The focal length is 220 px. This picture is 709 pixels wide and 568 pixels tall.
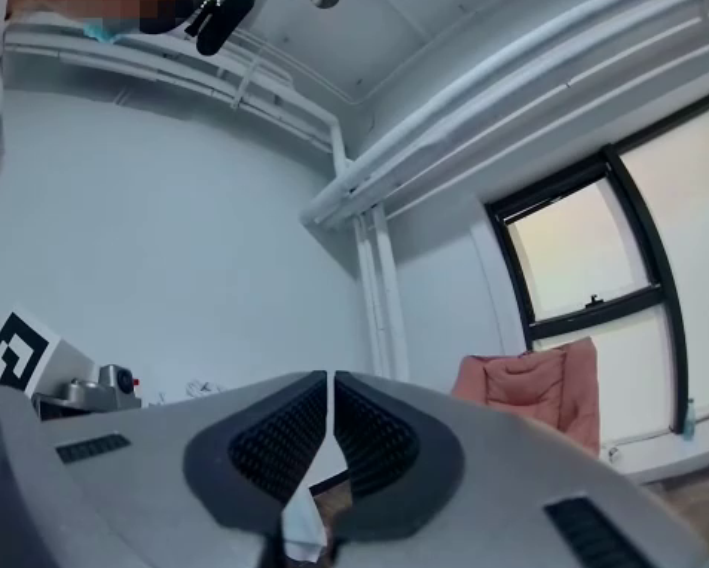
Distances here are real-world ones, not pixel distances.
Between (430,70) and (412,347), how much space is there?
2064 millimetres

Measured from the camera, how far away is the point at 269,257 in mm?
1401

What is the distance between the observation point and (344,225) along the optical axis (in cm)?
186.2

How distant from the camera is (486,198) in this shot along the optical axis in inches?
52.30

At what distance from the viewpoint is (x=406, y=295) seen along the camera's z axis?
5.165 feet

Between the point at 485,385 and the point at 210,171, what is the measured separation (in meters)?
2.040

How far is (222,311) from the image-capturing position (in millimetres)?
1093

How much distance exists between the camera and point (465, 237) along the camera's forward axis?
1.288 meters

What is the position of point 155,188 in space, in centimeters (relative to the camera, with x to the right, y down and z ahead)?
(-116.2, -54.4, 94.2)

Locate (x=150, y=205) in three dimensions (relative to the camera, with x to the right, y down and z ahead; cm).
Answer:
(-113.5, -41.8, 91.1)

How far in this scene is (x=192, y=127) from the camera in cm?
116.9

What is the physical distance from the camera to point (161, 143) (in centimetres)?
99.2

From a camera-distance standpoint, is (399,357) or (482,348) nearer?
(482,348)

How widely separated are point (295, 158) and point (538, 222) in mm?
2016

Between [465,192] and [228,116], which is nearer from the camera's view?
[465,192]

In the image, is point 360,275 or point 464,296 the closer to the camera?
point 464,296

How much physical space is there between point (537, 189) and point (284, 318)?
72.53 inches
